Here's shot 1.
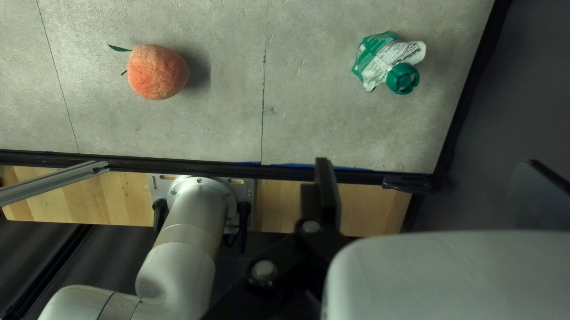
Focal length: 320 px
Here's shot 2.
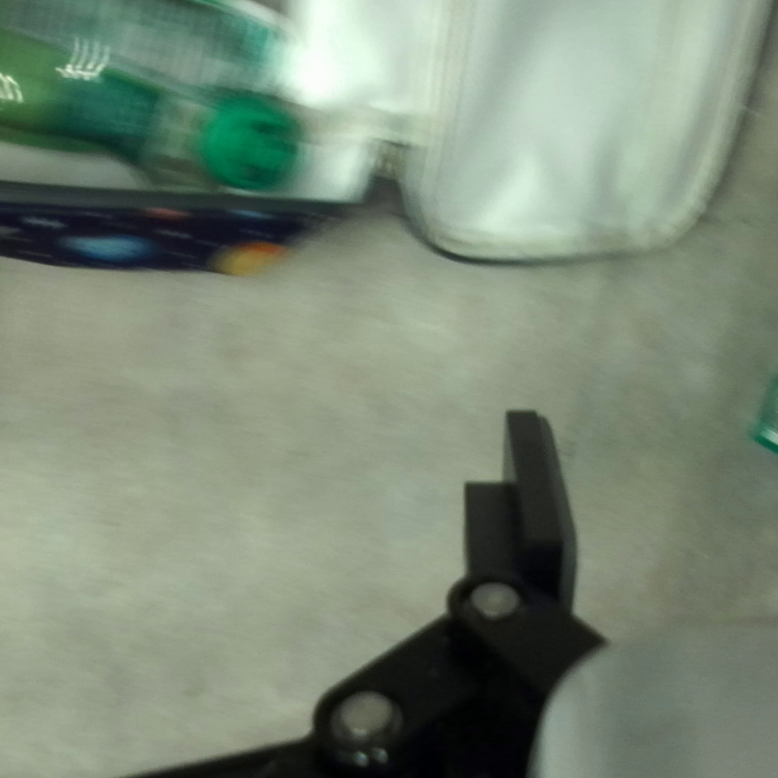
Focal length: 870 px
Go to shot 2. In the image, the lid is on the left.
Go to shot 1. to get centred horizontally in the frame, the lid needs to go left.
